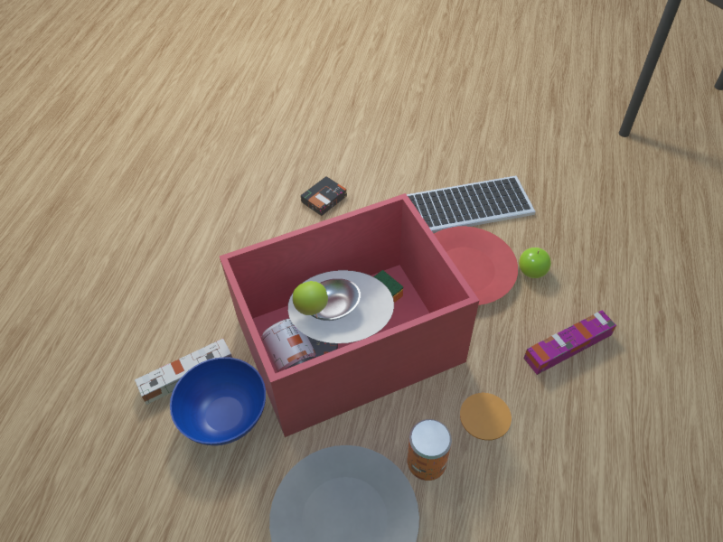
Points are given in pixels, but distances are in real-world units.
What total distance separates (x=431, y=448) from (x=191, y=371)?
49.2cm

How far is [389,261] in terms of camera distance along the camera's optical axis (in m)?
1.501

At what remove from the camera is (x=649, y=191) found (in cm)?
166.4

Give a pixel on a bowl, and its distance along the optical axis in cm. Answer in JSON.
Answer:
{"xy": [339, 299], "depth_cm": 134.7}

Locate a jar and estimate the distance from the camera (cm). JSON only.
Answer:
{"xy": [286, 345], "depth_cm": 126.9}

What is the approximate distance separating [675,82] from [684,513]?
4.233 feet

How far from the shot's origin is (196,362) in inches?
52.69

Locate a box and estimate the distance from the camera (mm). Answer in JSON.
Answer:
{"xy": [569, 341], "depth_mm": 1351}

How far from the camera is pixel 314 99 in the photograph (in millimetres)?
1914

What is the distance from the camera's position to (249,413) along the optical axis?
1298 millimetres

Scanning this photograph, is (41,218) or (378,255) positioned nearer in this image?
(378,255)

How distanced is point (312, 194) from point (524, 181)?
0.545 meters

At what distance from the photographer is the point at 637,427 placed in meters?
1.276

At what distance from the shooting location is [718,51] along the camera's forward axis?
2029 mm

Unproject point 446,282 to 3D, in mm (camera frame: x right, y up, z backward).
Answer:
(166, -22, -1284)

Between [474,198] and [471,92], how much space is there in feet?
1.461

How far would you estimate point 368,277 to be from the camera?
138.8cm

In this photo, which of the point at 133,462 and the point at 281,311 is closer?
the point at 133,462

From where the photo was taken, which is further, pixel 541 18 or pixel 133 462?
pixel 541 18

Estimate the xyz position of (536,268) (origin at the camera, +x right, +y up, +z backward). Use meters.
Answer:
(0.385, 0.005, -1.457)

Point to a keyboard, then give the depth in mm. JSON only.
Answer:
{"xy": [473, 203], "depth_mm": 1630}
